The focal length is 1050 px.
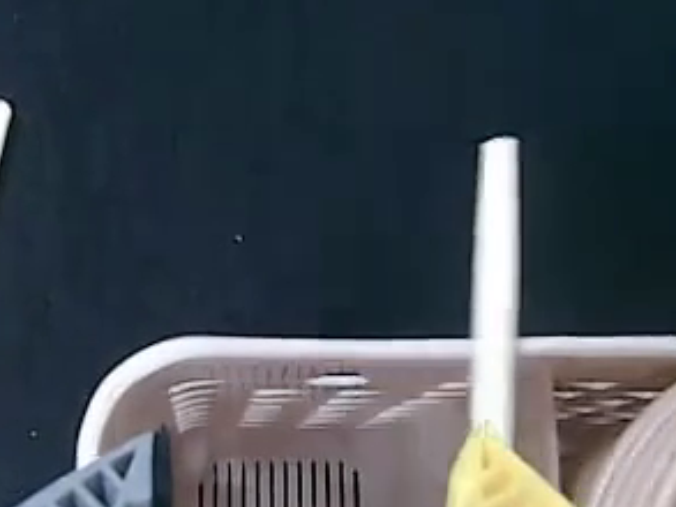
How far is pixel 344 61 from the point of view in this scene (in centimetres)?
34.6

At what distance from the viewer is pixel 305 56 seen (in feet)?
1.129

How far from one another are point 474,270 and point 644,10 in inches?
4.18

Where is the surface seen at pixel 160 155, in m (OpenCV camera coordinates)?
(-0.056, -0.031, 0.330)

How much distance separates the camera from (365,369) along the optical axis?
0.180 m

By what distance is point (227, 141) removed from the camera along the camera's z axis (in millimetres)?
334

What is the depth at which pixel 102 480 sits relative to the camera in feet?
0.387

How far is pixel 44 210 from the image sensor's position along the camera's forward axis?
32.1cm

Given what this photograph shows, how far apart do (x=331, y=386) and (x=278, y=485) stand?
111 millimetres

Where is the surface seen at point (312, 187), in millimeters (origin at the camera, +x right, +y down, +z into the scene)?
(-8, -21, 335)

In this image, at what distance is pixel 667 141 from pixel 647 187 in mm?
17

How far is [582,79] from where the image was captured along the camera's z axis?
0.353 m

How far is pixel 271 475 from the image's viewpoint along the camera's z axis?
30.7 cm

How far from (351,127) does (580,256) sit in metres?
0.082

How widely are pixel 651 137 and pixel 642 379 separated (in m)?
0.191

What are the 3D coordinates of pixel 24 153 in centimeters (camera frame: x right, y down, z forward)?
(-9.8, -3.2, 32.3)

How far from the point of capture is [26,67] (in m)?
0.329
